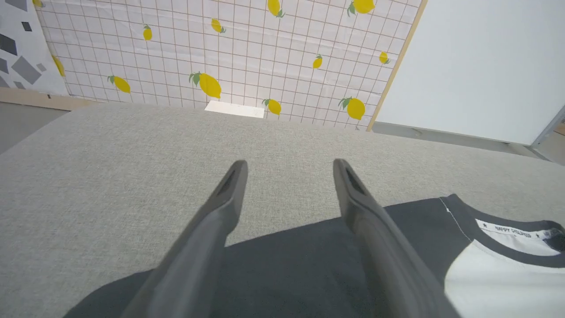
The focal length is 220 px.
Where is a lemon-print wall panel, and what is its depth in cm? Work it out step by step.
Pixel: (220, 53)
Edges: (63, 65), (396, 65)
Span in pixels = 396 - 63 = 333 px
Real span: about 122.1 cm
Depth = focal length * real span / span in pixels = 220 * 122.1 / 333 = 80.7 cm
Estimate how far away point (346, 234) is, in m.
0.193
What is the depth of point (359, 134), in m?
0.378
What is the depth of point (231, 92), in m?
0.829
